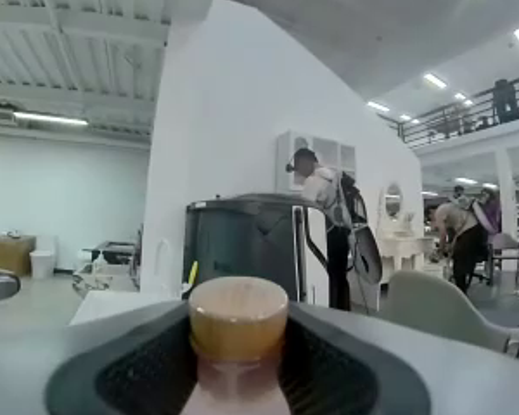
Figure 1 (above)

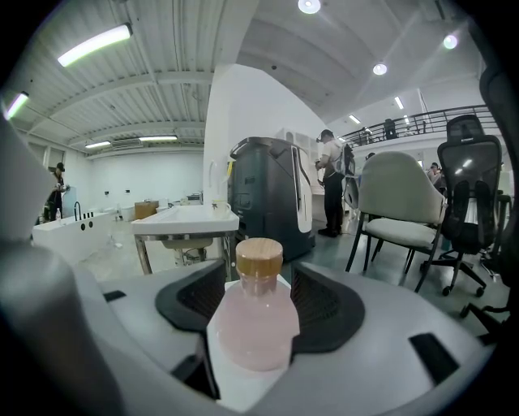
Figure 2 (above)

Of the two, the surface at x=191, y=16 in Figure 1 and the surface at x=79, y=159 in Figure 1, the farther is the surface at x=79, y=159 in Figure 1.
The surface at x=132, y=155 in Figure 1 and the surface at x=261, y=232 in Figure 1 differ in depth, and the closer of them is the surface at x=261, y=232 in Figure 1.
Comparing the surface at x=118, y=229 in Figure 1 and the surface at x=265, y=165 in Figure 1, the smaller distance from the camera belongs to the surface at x=265, y=165 in Figure 1.
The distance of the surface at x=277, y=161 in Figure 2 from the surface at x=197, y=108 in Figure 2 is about 2.87 meters.
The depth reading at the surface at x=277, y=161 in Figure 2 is 0.89 meters.
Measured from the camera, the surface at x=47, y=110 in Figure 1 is 3.24 meters away.
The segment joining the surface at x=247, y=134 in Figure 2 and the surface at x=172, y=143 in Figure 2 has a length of 3.49 meters.
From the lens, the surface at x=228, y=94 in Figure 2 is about 1.14 meters away.
